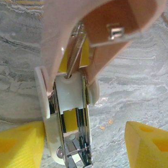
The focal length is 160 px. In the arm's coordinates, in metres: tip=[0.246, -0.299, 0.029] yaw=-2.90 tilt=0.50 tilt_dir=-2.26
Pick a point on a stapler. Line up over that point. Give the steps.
Stapler: pixel (68, 106)
Going straight down, the gripper lands at: (84, 130)
Offset right in the picture ≈ -0.012 m
Offset up in the picture ≈ 0.018 m
Picture right, in the arm's axes = (cos(yaw), sin(yaw)) = (cos(-2.90), sin(-2.90)) = (-0.971, -0.239)
Picture up, in the arm's axes = (-sin(yaw), cos(yaw)) = (0.239, -0.971)
Move = offset right * picture right + offset up * picture up = -0.012 * (-0.971, -0.239) + 0.018 * (0.239, -0.971) = (0.016, -0.015) m
New position = tip + move = (0.246, -0.299) + (0.016, -0.015) = (0.262, -0.314) m
Length of the move = sqrt(0.016^2 + (-0.015)^2) = 0.022 m
Lined up already (within 0.02 m)? 0.022 >= 0.02, so no
